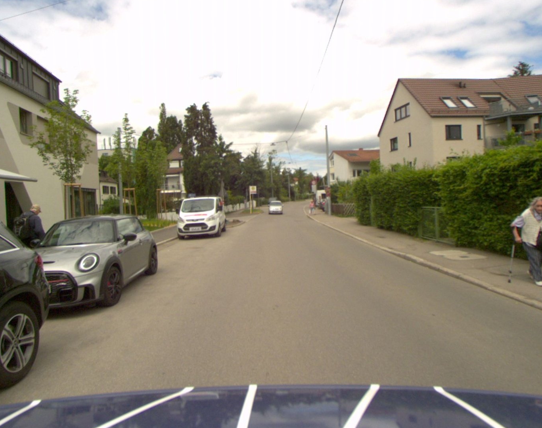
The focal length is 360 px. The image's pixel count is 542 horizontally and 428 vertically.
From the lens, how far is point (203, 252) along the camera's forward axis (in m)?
12.5

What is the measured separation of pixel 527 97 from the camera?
34.5 meters

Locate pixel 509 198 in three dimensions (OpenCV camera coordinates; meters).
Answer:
(5.37, -0.35, 8.45)

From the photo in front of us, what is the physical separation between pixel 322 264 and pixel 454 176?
175 inches

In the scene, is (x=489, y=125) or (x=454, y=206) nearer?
(x=454, y=206)

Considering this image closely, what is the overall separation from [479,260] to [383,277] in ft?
9.47

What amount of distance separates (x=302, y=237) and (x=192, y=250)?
5.30 m

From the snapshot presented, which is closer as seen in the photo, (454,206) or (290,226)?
(454,206)

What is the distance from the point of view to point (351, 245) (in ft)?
45.8

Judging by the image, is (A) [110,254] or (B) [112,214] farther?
(B) [112,214]

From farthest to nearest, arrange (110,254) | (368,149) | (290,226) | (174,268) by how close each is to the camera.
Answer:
(368,149)
(290,226)
(174,268)
(110,254)

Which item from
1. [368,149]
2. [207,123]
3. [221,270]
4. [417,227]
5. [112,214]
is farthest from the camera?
[368,149]

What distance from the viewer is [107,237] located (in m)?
6.68

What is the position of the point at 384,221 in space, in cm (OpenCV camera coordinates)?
(516, 34, 1677)

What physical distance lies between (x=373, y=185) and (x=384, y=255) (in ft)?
23.0

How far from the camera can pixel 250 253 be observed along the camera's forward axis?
11525 millimetres

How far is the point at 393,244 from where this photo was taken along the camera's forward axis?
44.2 ft

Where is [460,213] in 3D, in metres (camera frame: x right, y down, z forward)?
(5.38, -0.01, 10.56)

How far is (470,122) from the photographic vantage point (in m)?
31.9

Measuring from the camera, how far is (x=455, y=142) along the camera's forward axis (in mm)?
31716

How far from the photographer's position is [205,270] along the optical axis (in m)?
8.98

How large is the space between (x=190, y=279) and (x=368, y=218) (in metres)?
14.2

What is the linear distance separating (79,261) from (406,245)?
35.9ft
